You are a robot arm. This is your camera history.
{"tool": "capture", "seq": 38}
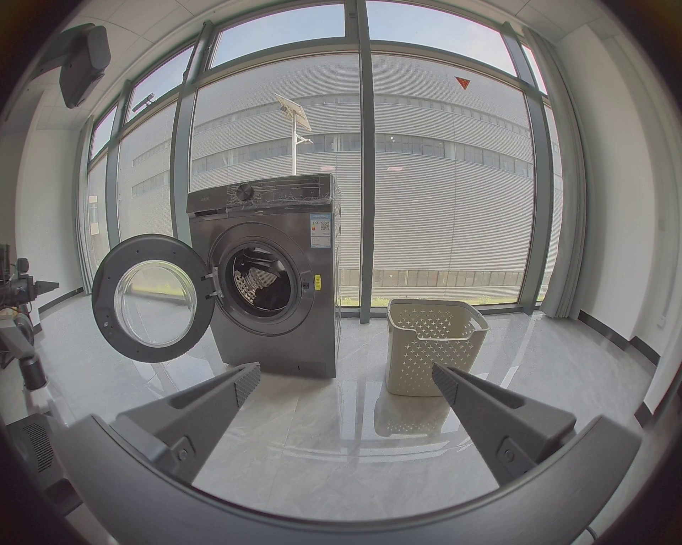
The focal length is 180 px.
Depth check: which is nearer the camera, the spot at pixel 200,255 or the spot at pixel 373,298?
the spot at pixel 200,255
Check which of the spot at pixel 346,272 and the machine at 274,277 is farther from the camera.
the spot at pixel 346,272
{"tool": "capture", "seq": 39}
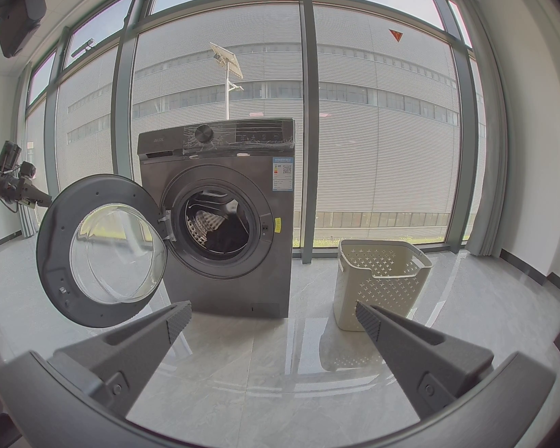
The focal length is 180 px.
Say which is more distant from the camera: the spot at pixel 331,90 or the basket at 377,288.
the spot at pixel 331,90
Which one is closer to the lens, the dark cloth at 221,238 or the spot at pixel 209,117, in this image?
the dark cloth at 221,238
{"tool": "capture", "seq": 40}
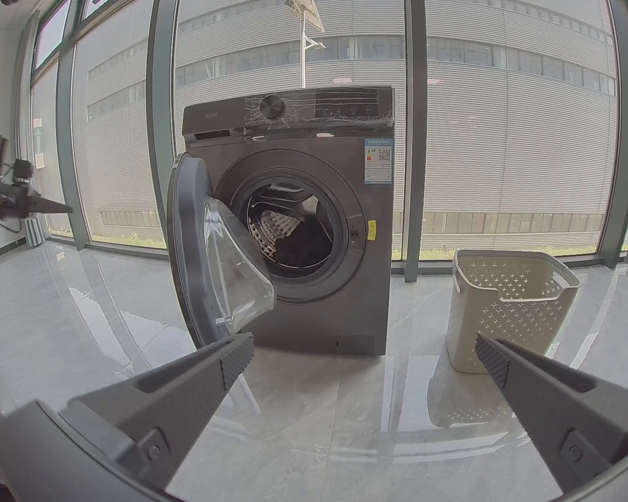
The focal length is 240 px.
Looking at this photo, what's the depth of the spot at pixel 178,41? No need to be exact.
1.06 m
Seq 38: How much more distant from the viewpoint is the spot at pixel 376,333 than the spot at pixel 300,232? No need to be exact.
0.53 m
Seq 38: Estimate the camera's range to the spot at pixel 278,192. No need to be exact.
0.54 m
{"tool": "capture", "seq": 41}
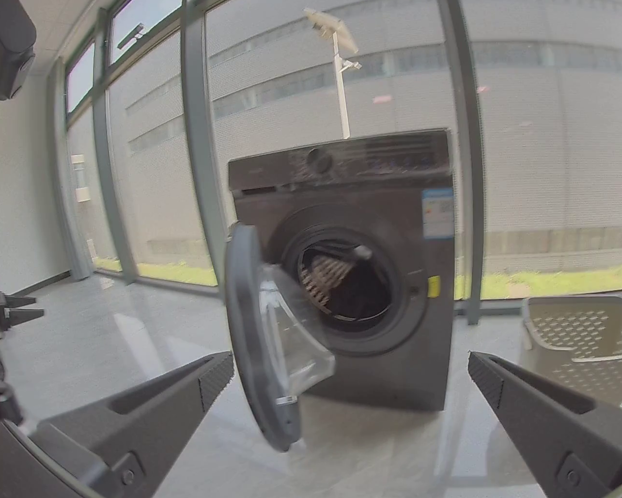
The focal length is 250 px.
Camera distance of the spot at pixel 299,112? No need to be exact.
1.18 m
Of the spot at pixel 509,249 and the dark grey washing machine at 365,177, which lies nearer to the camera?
the dark grey washing machine at 365,177
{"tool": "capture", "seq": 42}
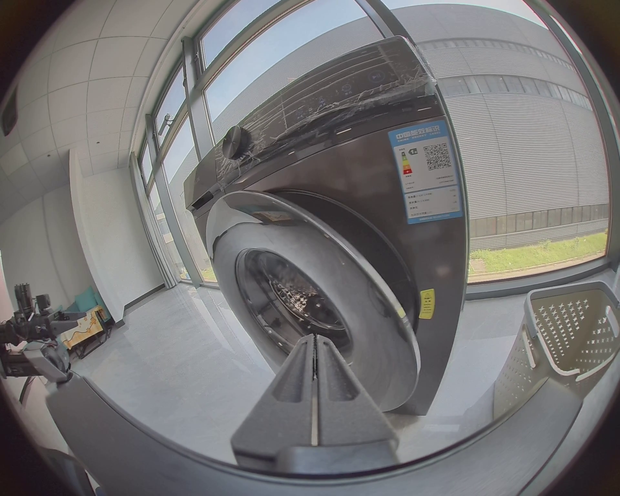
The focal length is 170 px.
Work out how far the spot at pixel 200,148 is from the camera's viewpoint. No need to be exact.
1.06 m
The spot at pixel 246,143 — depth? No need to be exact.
0.24 m
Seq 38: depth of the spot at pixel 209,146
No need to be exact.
1.07 m
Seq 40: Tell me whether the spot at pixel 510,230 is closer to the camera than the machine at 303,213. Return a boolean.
false
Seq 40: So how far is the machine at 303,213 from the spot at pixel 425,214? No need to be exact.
0.76 m
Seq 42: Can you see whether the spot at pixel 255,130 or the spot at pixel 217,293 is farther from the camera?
the spot at pixel 217,293
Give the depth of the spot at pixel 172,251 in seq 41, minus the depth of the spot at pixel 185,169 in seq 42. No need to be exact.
0.50 m
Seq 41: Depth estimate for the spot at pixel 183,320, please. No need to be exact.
1.54 m
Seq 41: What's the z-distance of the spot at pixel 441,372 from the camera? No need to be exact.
0.61 m
